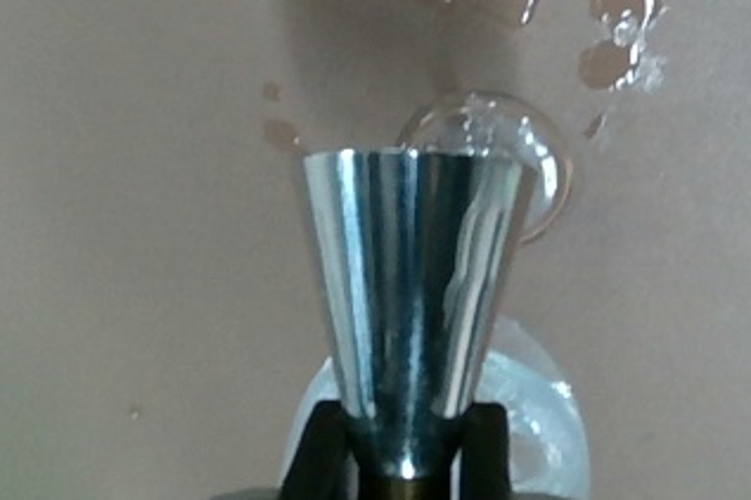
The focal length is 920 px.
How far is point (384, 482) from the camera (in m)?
0.140
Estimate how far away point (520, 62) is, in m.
0.329
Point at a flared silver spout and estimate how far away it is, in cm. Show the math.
Pixel: (418, 228)
Endpoints: (418, 152), (418, 477)
Apparent size = 477 − 152 = 325 px
True size ≈ 5.0 cm
Distance from the camera = focal length × true size / apparent size = 920 × 5.0 / 325 = 14.2 cm
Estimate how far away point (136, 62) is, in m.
0.345
